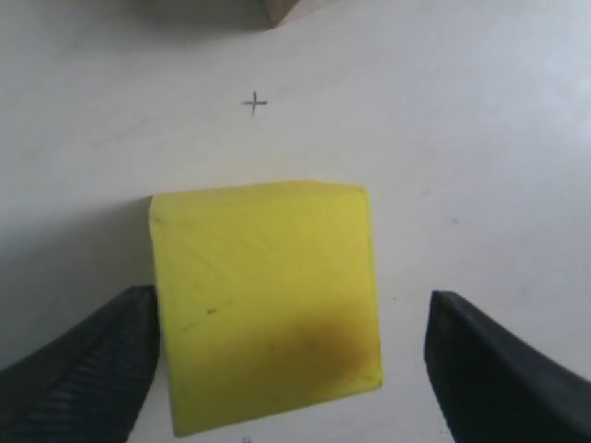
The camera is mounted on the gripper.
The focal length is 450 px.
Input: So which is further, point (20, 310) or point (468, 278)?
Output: point (468, 278)
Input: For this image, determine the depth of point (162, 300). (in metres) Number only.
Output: 0.115
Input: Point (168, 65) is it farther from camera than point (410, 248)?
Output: no
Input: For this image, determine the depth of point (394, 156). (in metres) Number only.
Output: 0.199
